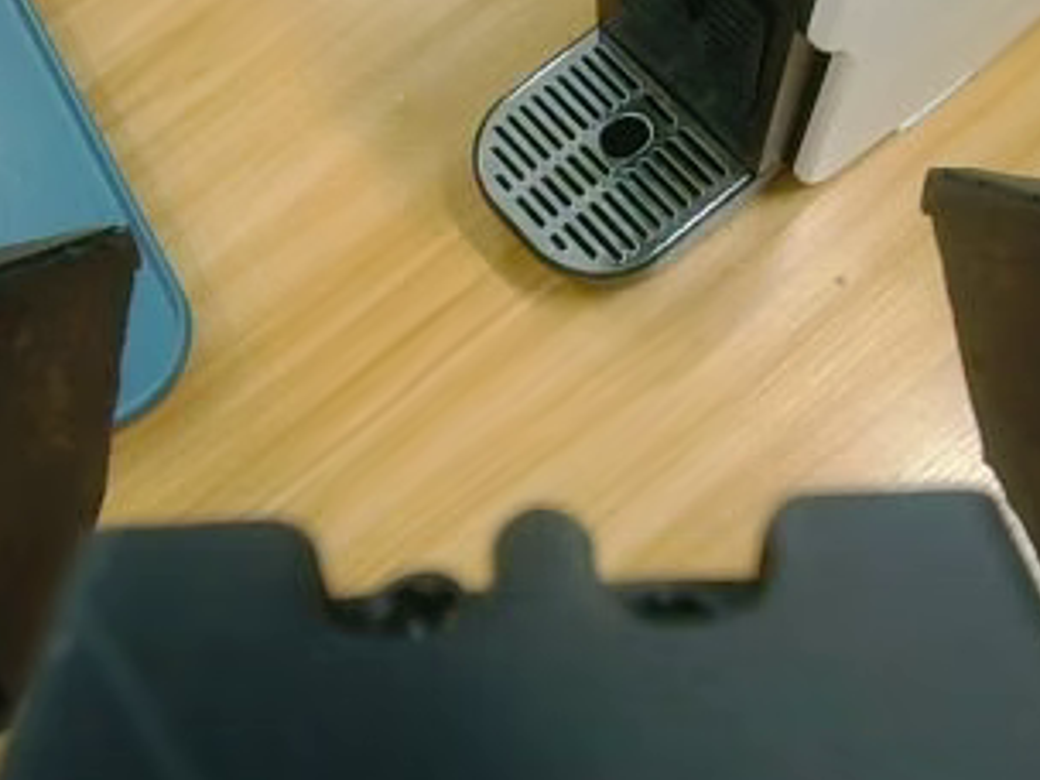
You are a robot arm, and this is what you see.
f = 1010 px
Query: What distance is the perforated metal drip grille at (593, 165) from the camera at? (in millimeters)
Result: 358 millimeters
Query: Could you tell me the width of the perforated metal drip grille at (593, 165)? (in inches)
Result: 3.1 inches
